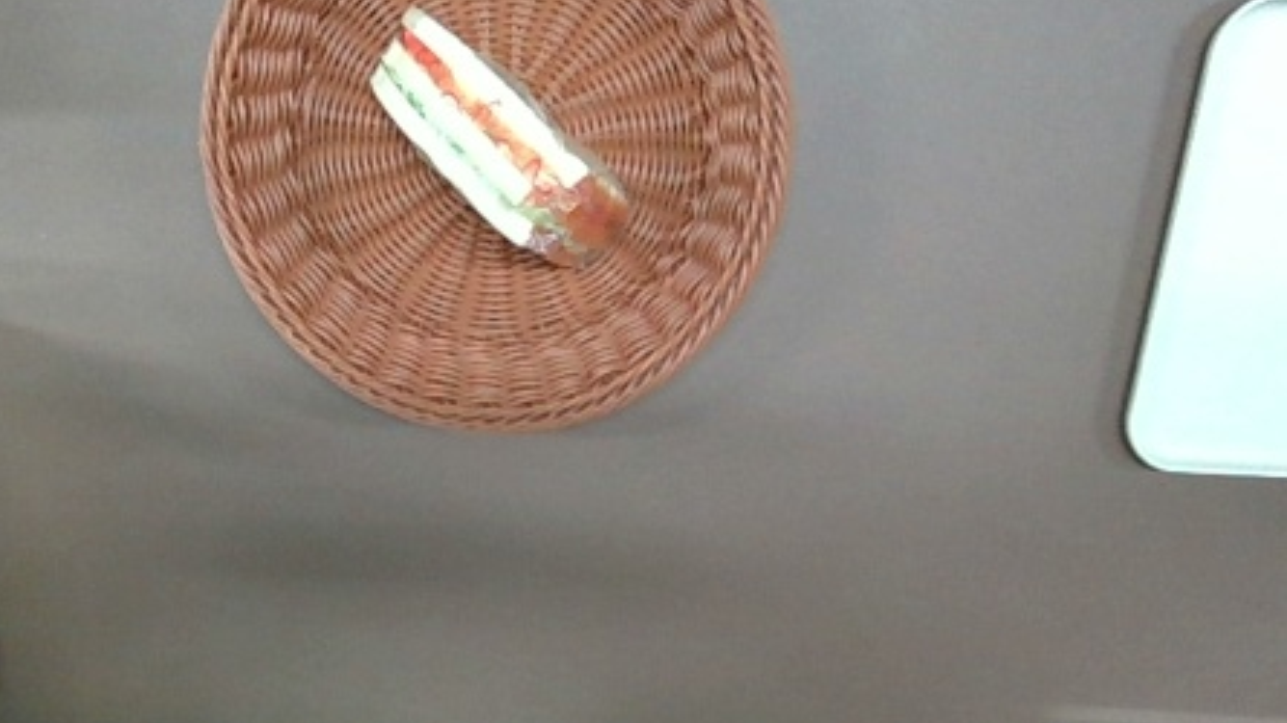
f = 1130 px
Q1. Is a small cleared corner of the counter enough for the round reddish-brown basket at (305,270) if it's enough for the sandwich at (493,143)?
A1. no

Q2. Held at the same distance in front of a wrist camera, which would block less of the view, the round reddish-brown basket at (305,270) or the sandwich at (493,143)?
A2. the sandwich

